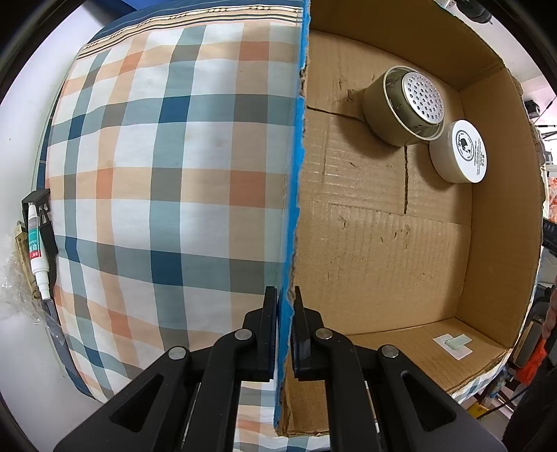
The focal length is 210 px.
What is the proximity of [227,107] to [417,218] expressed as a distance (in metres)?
0.211

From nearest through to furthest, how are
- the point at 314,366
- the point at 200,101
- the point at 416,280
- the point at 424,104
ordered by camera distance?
1. the point at 314,366
2. the point at 424,104
3. the point at 200,101
4. the point at 416,280

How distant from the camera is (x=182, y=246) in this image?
17.3cm

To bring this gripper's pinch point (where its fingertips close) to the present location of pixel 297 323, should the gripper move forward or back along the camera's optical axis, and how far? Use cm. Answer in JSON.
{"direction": "back", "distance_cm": 4.6}

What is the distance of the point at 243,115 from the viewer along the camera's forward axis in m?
0.166

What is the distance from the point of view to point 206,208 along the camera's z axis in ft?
0.565

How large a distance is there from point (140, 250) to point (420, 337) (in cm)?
29.3

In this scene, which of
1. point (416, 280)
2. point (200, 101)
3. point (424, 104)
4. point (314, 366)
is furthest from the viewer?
point (416, 280)

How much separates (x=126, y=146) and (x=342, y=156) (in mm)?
206

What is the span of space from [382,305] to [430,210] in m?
0.114

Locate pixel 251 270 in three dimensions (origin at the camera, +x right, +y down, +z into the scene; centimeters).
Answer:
(-2.4, 3.0, 18.1)

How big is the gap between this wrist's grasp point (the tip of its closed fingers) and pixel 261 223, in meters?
0.067

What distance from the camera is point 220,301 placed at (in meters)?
0.182

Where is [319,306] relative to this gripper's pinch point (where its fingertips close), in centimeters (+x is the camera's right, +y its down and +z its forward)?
(3.6, 2.9, 5.2)

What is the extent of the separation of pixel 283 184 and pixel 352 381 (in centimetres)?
15.3

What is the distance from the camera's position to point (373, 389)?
58 millimetres

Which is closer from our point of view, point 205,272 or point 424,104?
point 424,104

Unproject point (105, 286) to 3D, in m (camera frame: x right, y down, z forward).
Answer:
(-0.187, 0.055, 0.168)

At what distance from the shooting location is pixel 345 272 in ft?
0.595

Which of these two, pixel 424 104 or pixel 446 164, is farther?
pixel 446 164

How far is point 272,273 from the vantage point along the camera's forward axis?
0.182m

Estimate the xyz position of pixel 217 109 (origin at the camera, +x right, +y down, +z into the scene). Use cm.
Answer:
(-5.6, -11.4, 16.3)

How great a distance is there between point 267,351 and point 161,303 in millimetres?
153

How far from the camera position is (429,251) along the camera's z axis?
18.7 centimetres

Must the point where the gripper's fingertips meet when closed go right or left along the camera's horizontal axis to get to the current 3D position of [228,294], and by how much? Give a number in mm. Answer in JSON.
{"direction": "left", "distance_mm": 46}

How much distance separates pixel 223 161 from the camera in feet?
0.555

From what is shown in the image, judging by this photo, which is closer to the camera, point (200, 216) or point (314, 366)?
point (314, 366)
